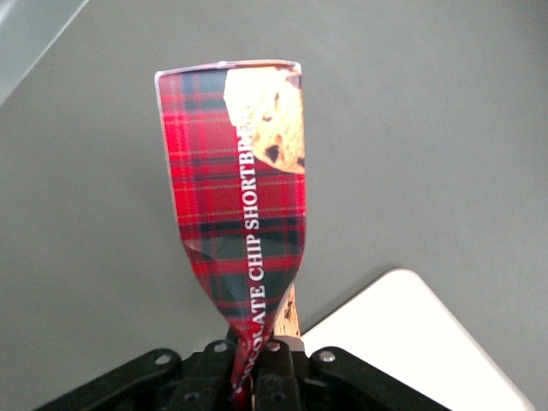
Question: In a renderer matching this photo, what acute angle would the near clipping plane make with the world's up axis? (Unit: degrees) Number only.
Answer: 75

